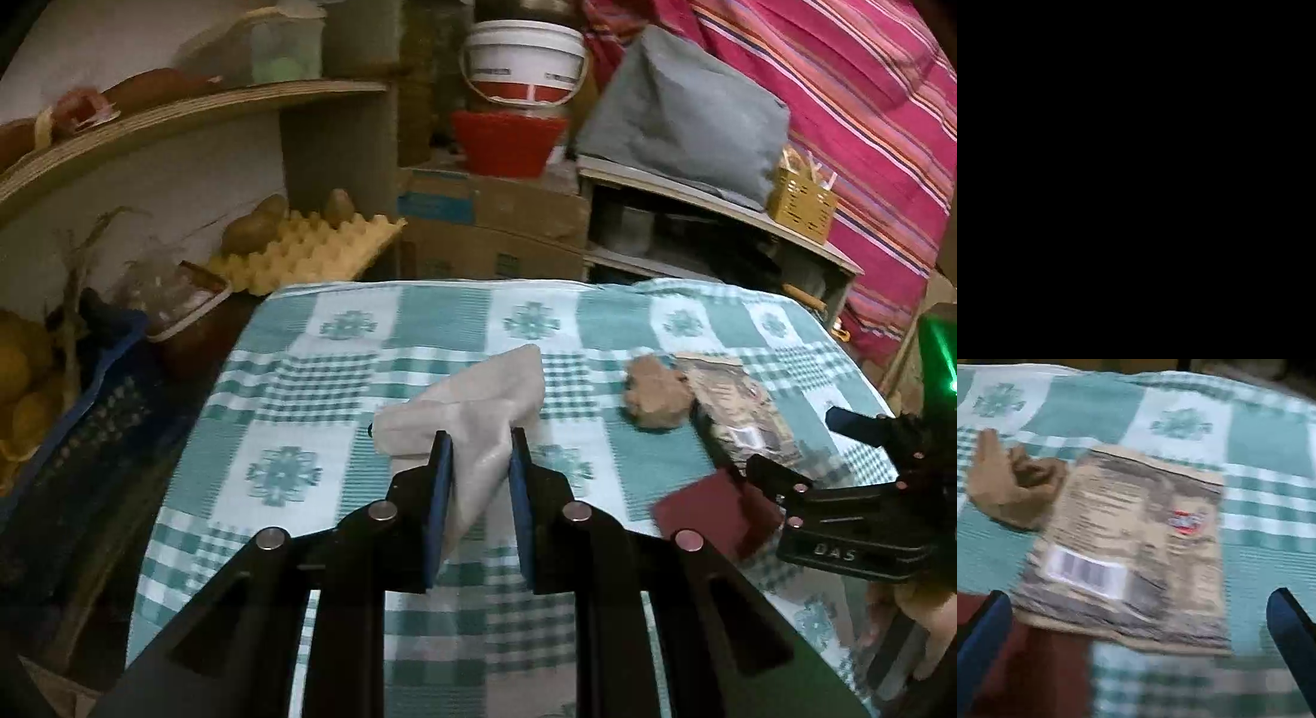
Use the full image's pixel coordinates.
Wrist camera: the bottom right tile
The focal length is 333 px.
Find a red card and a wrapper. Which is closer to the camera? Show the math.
Red card: pixel (1040, 676), depth ~ 11.7 cm
Wrapper: pixel (1137, 542), depth ~ 15.6 cm
Comparison: 11.7 < 15.6
Answer: red card
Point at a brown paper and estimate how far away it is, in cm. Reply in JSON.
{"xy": [1013, 488], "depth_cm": 15.5}
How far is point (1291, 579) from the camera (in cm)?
17.3
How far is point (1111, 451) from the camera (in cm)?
19.8
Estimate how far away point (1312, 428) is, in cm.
28.4
